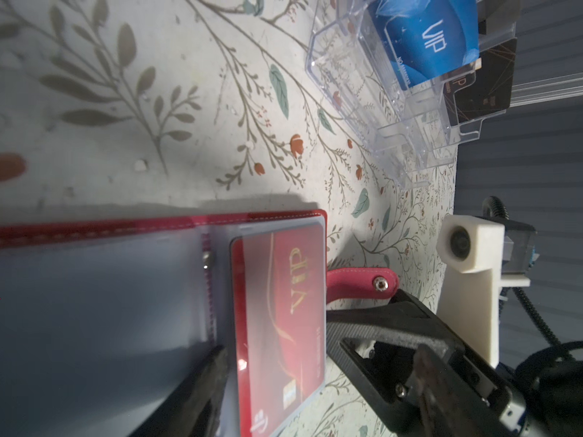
Q1. If the screen darkens row by row starting at the bottom, which of the black card at (484, 99) or the red VIP card at (280, 267) goes dark first?
A1. The red VIP card.

Q2. After trading the spots of the red VIP card at (280, 267) and the black card at (484, 99), which way would the red VIP card at (280, 267) have moved in the picture, right or left?
A2. Right.

Q3. If the camera moved only as far as the black card at (484, 99) is away, would it still fall short of the blue card at (427, 31)?
A3. No.

Q4. Sorting items by how far they are from the camera, closest first, does the red VIP card at (280, 267) come after the black card at (484, 99)?
A4. No.

Q5. If crop_x is updated from the red VIP card at (280, 267)'s center x to the black card at (484, 99)'s center x, does the crop move toward the left or right?
A5. Right.

